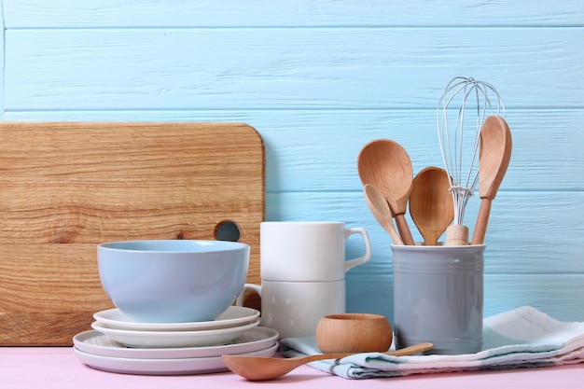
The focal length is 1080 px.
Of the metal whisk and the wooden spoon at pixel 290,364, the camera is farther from the metal whisk.
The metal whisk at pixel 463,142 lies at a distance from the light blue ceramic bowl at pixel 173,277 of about 43.0 centimetres.
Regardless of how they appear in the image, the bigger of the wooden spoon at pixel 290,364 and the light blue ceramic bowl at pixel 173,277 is the wooden spoon.
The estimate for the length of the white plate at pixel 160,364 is 18.3 centimetres.
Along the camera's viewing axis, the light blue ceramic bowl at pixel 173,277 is 103.5 centimetres out.
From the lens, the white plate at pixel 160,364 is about 101.3 centimetres away.
